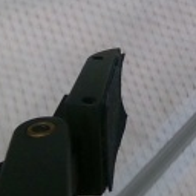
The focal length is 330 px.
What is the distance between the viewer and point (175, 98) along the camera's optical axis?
207 mm

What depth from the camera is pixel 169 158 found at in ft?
0.645

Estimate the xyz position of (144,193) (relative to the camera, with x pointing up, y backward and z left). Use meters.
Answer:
(-0.055, -0.191, -0.027)

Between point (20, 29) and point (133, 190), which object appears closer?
point (133, 190)

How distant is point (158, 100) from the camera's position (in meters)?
0.207

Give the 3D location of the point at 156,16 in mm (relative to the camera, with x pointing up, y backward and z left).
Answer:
(57, -225, -41)

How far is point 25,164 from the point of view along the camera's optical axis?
0.069m

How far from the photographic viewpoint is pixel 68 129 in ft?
0.261

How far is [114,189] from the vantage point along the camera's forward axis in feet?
0.630

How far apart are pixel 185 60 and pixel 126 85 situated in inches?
1.72

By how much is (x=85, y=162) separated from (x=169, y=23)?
0.161 metres

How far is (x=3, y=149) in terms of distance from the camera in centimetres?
20.1

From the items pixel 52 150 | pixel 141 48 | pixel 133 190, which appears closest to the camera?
pixel 52 150

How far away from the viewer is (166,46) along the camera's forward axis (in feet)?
0.716

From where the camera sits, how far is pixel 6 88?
0.212 metres

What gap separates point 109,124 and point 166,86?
0.129 metres

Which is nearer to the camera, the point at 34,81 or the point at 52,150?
the point at 52,150

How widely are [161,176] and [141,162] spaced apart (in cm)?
1.4

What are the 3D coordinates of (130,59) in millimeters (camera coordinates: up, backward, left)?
(26, -217, -22)

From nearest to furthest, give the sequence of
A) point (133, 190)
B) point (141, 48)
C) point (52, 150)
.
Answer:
point (52, 150), point (133, 190), point (141, 48)

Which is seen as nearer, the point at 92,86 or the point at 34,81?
the point at 92,86

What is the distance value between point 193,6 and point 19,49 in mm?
122
